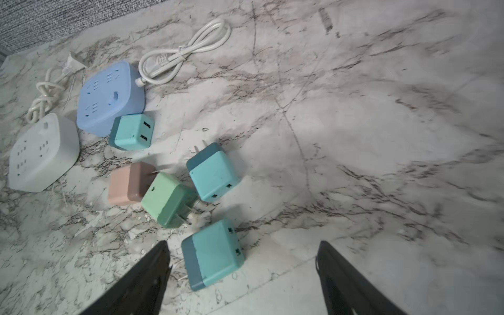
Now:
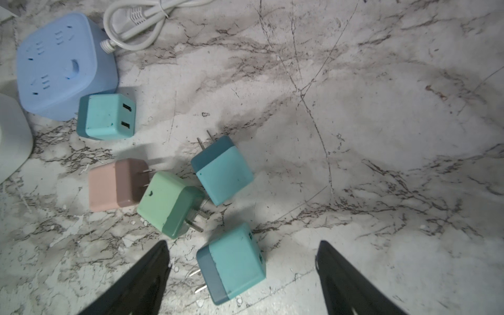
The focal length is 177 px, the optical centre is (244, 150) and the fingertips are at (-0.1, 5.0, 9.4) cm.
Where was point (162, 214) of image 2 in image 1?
[159, 206]
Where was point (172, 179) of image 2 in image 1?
[170, 177]
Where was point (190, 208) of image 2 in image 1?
[182, 202]
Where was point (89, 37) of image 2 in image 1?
[128, 76]
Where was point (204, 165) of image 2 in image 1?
[195, 165]
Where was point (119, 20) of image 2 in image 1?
[150, 64]
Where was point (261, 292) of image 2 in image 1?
[238, 289]
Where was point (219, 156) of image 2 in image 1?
[207, 158]
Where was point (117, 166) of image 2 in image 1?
[132, 167]
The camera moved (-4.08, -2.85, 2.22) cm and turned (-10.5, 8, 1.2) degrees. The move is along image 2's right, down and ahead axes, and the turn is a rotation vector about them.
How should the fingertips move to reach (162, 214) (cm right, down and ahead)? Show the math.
Match in image 1: (159, 206)
Lens distortion: small
Without the rotation = (159, 206) rotated by (10.5, -8, -1.2) degrees = (132, 177)
Disparity in y = 177 - 214 = -37 px
Pixels from centre = 177 - 150 = 27 px
Depth = (focal length × move down - pixels from centre × move ahead) / disparity = (177 × (-2.85) - 27 × 2.22) / (-37) = (-504.45 - 59.94) / (-37) = -564.39 / (-37) = 15.3 cm
Right of the camera ≈ -7.1 cm
Down from the camera ≈ 5.1 cm
From the fingertips = (right, down, depth) - fingertips = (-7.1, 5.1, 15.3) - (-0.1, 5.0, 9.4) = (-7.0, 0.1, 5.9) cm
Would the fingertips close on that exact spot? no
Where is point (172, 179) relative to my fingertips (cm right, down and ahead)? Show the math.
Match in image 1: (170, 177)
Lens distortion: small
Without the rotation = (170, 177) rotated by (10.5, -8, -1.2) degrees = (140, 147)
Disparity in x = 140 - 172 = -32 px
Pixels from centre = 140 - 244 = -104 px
Depth = (focal length × move right - pixels from centre × move ahead) / disparity = (177 × (-4.08) - (-104) × 2.22) / (-32) = (-722.16 - (-230.88)) / (-32) = -491.28 / (-32) = 15.4 cm
Right of the camera ≈ -6.3 cm
Down from the camera ≈ 2.3 cm
From the fingertips = (right, down, depth) - fingertips = (-6.3, 2.3, 15.4) - (-0.1, 5.0, 9.4) = (-6.2, -2.7, 6.0) cm
Would the fingertips close on that exact spot? no
